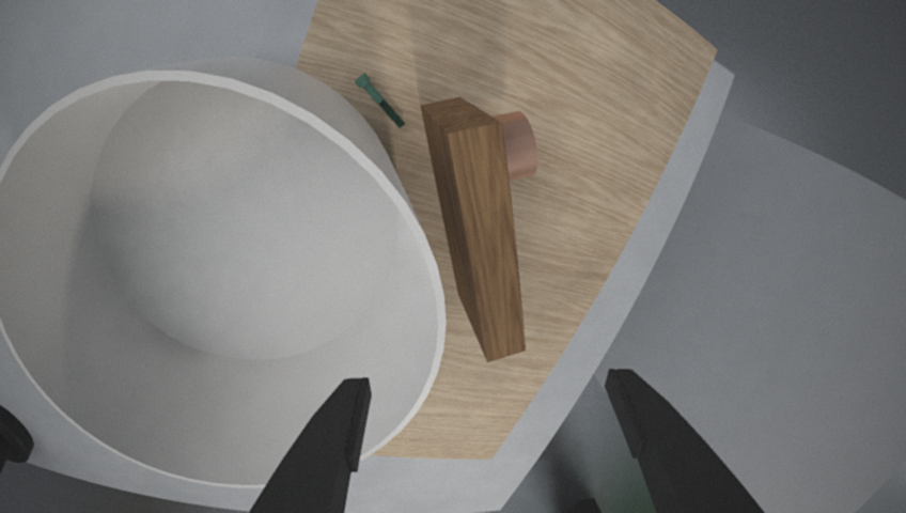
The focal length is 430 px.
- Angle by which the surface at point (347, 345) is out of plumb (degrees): 2
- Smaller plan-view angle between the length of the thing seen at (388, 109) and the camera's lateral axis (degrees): 53
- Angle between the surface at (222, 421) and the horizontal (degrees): 88
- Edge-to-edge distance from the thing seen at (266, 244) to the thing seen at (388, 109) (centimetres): 1.0
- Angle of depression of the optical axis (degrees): 57
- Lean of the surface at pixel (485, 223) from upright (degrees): 90
